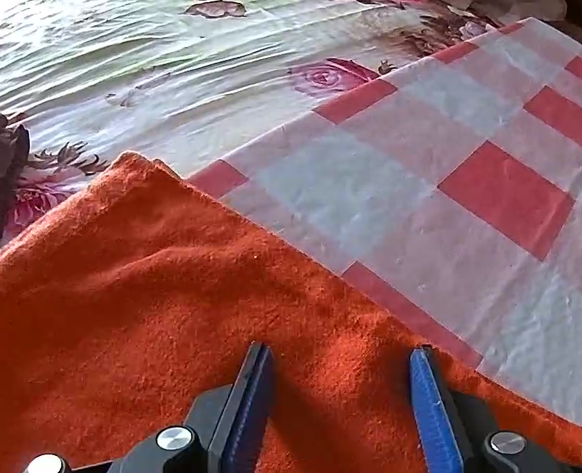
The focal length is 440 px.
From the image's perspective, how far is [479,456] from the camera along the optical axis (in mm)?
69

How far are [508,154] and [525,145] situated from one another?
0.018 metres

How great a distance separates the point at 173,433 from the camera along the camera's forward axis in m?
0.078

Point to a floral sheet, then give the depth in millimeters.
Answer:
(125, 29), 693 millimeters

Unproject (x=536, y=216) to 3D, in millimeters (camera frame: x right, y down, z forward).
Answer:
(111, -10, 178)

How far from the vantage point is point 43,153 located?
484mm

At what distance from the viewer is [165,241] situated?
0.149 meters

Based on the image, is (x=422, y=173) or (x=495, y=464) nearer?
(x=495, y=464)

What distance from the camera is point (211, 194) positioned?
17.4cm

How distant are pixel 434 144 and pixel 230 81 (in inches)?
17.65

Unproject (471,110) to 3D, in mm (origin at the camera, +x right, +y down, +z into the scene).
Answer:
(100, -73, 227)

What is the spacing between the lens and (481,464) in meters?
0.068

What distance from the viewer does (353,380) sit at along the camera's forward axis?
11.8 cm

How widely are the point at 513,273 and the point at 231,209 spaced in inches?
4.36

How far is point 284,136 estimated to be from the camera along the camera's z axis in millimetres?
200

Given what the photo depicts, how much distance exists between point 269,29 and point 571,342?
0.707m

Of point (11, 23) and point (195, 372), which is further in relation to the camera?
point (11, 23)

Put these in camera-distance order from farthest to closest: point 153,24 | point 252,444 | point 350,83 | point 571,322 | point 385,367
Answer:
1. point 153,24
2. point 350,83
3. point 571,322
4. point 385,367
5. point 252,444
